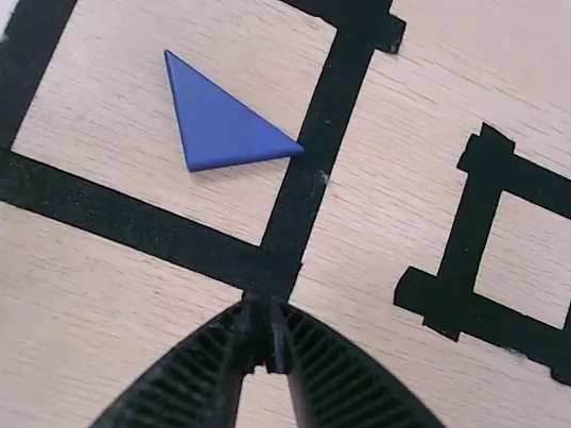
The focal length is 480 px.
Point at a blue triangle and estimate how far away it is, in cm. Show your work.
Pixel: (223, 122)
Opposite edges: (186, 166), (235, 98)
Size in pixels = √((235 − 186)² + (166 − 98)²) = 84 px
Actual size ≈ 3.4 cm
Distance from the camera = focal length × actual size / size in pixels = 480 × 3.4 / 84 = 19.4 cm
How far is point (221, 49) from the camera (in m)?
0.20
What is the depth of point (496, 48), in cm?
22.9
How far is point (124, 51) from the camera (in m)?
0.19
